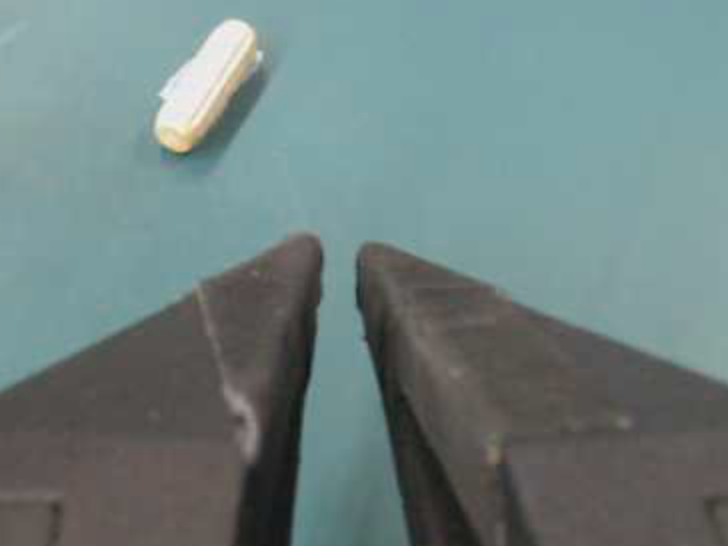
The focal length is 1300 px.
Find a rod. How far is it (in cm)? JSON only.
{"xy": [207, 89], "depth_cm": 20.7}
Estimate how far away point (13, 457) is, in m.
0.082
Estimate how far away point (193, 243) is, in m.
0.199
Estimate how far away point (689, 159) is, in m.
0.224
